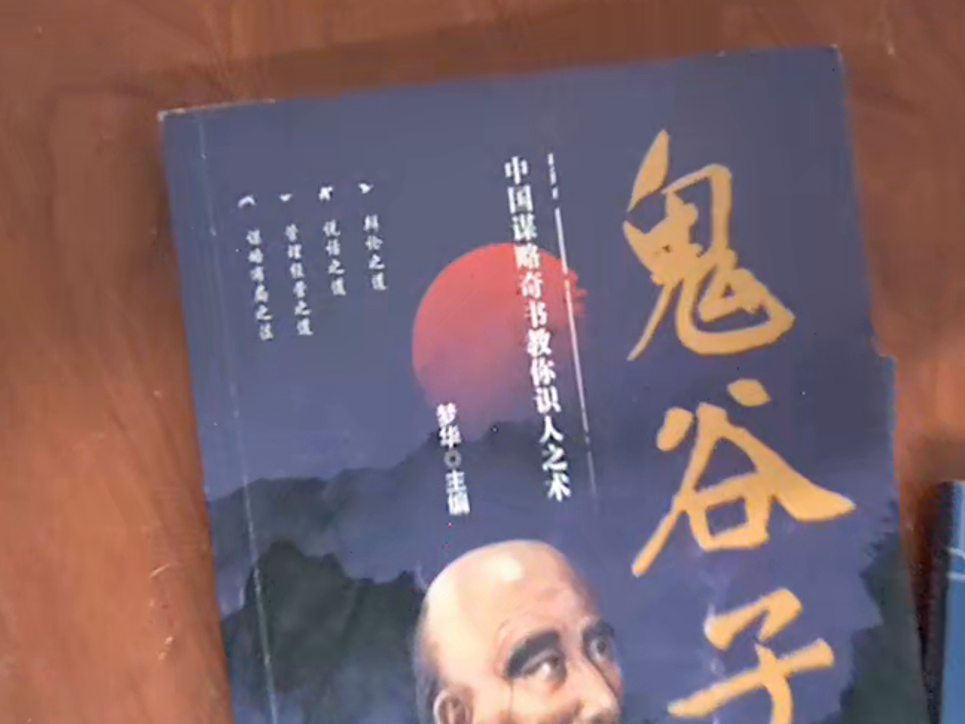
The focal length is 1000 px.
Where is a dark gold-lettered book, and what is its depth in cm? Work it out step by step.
Location: (540, 367)
Opposite edges: (231, 687), (911, 607)
Size in pixels = √((911 − 231)² + (687 − 607)²) = 685 px
True size ≈ 15.2 cm
Distance = focal length × true size / size in pixels = 1000 × 15.2 / 685 = 22.2 cm
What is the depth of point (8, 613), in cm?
21.1
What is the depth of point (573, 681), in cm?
21.3
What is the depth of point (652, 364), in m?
0.22
